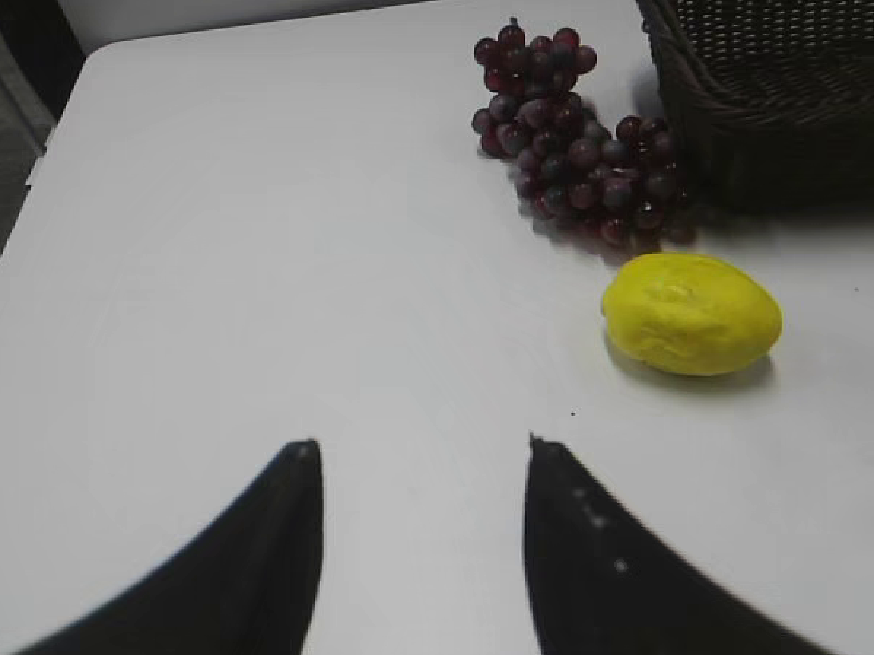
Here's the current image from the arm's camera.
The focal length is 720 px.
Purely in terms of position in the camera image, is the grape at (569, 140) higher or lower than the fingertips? higher
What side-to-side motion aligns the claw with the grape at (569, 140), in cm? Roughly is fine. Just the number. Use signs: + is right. 10
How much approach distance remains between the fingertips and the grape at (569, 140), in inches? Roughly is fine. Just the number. 15
